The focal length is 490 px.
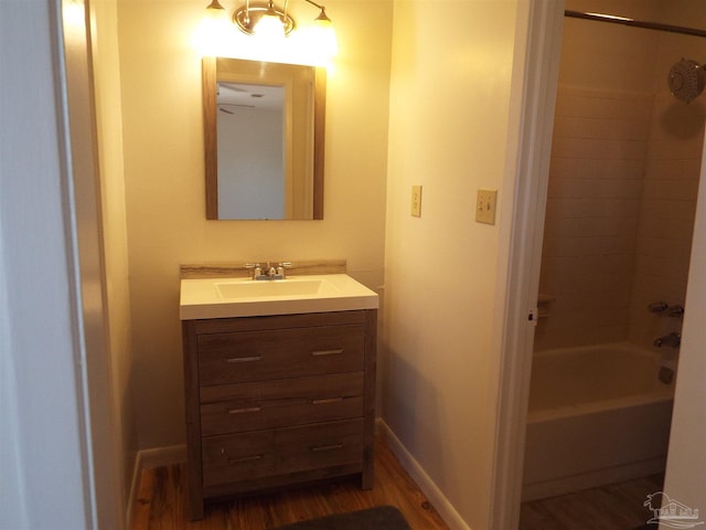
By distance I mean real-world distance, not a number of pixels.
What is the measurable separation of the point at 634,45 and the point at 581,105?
16.9 inches

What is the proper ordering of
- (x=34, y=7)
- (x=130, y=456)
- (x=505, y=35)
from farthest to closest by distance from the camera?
(x=130, y=456) → (x=505, y=35) → (x=34, y=7)

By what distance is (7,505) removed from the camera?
497mm

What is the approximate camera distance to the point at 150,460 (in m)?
2.22

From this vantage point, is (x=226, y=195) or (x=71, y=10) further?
(x=226, y=195)

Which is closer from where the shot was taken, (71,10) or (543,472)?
(71,10)

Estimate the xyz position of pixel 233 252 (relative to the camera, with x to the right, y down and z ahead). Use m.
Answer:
(-0.54, -0.06, 2.20)

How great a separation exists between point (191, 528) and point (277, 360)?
71cm

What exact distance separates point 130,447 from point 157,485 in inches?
11.5

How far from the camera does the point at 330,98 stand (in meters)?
2.22

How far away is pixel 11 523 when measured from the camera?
0.50m

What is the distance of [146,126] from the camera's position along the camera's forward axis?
201 cm

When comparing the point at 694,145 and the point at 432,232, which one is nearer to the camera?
the point at 432,232

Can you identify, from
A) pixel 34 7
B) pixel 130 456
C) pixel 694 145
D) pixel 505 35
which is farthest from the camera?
pixel 694 145

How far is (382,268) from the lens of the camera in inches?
96.0

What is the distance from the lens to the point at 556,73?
1.37m

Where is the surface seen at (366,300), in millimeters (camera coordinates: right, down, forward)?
(53, 139, 1894)

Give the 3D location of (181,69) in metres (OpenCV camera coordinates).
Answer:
(-0.71, -0.81, 2.01)

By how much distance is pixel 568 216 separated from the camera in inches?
102

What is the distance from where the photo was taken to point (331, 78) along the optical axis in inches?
86.9

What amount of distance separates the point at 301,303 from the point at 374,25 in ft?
4.34

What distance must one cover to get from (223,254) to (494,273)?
122 cm

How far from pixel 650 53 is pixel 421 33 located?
1.42m
